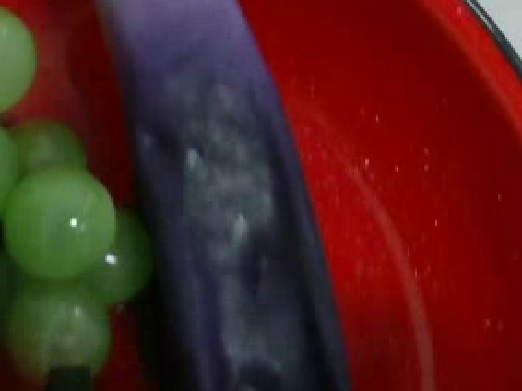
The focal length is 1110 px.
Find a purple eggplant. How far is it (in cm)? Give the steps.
Position in the image: (218, 242)
Endpoints: (140, 207), (304, 171)
Span in pixels = sqrt((304 - 140)^2 + (207 - 171)^2) = 168 px
Physical span: about 3.2 cm
Distance = focal length * physical span / span in pixels = 1110 * 3.2 / 168 = 21.1 cm
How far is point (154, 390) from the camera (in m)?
0.234
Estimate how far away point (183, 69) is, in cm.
20.5
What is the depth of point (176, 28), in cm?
20.5
